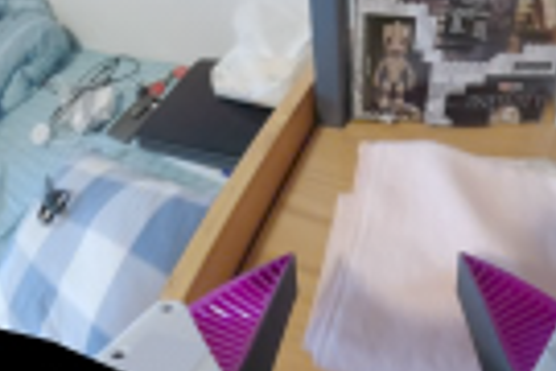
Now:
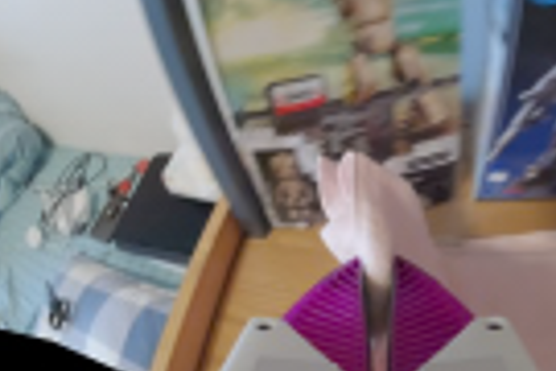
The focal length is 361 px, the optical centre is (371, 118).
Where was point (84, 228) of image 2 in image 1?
[102, 126]
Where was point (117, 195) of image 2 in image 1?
[147, 96]
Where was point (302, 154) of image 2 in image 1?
[420, 27]
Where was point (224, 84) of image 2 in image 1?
out of view
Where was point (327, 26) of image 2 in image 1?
out of view
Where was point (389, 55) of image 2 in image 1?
out of view
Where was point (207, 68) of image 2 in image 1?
out of view
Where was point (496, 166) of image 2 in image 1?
out of view
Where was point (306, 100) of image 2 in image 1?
out of view
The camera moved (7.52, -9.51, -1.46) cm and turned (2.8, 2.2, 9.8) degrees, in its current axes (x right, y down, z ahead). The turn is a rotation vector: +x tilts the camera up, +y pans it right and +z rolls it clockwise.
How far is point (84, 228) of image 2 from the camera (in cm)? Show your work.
Match in image 1: (102, 126)
Lens distortion: too large to triangulate
Estimated depth ≈ 53.1 cm
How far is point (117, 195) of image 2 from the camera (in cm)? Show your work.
Match in image 1: (147, 96)
Lens distortion: too large to triangulate
Estimated depth ≈ 59.0 cm
